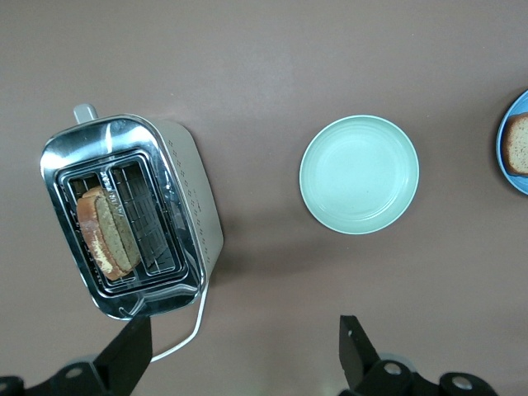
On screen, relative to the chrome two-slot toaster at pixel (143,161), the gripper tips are lower.
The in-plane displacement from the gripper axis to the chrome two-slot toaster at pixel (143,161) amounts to 13.0 cm left and 9.0 cm up.
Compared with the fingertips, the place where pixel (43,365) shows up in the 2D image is lower.
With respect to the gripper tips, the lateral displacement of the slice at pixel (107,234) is 16.4 cm left.
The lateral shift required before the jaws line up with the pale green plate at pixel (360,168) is 16.9 cm right.
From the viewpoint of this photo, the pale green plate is 54.7 cm away.
